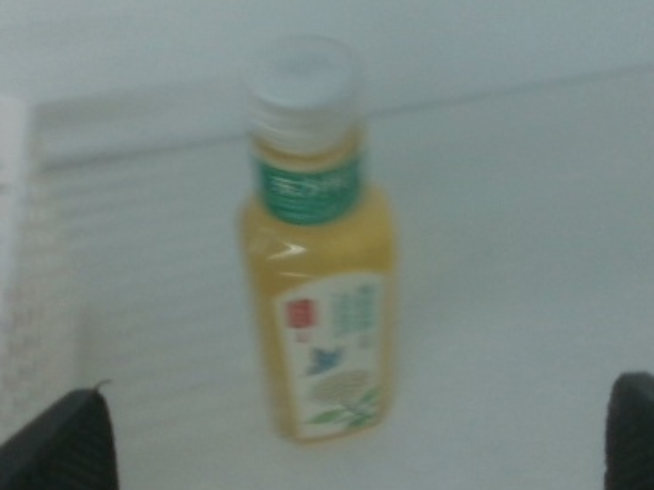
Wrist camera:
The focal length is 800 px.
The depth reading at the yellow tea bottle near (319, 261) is 0.301 m.
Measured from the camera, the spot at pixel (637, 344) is 0.436 m away.
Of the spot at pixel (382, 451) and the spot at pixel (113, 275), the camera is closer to the spot at pixel (382, 451).
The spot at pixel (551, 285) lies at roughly 0.468 m from the camera.
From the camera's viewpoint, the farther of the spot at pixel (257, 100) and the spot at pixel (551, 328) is the spot at pixel (551, 328).
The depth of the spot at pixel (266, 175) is 0.285 m.
